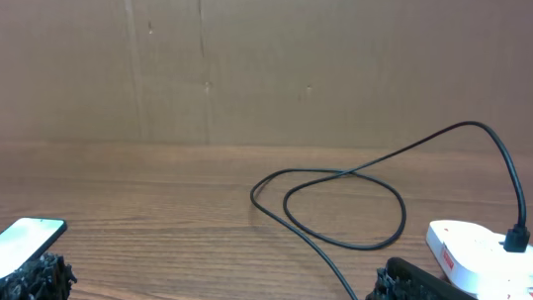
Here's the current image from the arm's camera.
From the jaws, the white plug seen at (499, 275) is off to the right as seen in the photo.
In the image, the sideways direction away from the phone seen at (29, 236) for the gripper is right.
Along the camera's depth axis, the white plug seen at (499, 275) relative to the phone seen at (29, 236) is closer.
